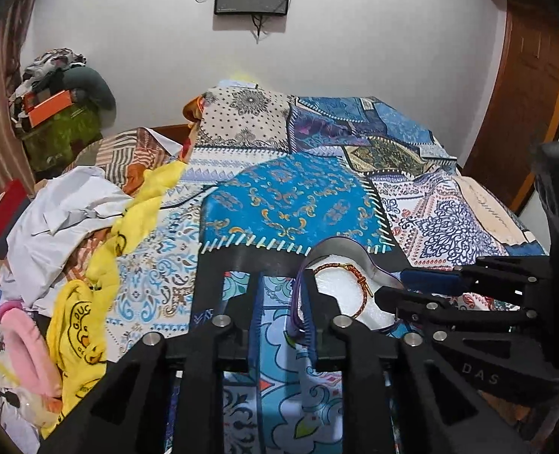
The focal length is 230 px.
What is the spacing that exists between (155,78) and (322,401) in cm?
159.1

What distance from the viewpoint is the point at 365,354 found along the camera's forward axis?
0.063m

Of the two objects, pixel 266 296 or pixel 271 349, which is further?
pixel 266 296

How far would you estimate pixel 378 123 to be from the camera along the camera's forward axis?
0.663m

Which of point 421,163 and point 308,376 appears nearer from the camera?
point 308,376

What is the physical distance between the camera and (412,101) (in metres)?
1.334

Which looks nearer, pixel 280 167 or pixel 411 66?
pixel 280 167

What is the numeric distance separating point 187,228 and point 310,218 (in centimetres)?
13.8

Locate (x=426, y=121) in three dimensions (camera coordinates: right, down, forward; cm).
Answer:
(118.5, -84.7, 145.7)

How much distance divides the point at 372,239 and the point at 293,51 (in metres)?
1.328

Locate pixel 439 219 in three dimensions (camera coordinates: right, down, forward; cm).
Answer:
(20.2, -0.8, 24.3)

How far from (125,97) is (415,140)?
5.300 feet

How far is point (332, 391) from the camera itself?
0.134 meters

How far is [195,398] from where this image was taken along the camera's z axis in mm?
45

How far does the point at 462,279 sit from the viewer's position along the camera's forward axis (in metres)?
0.119

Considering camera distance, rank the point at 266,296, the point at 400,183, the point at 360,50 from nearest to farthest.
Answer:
the point at 266,296, the point at 400,183, the point at 360,50

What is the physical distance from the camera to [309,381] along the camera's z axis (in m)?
0.141

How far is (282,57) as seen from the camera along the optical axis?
3.600 ft

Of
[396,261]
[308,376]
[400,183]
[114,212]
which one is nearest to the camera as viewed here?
[308,376]

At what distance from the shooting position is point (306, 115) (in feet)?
1.900

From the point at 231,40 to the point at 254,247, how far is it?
134.4 cm

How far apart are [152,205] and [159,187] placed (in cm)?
7.3

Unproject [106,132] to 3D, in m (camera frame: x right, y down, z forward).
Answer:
(-1.241, -0.658, 1.210)
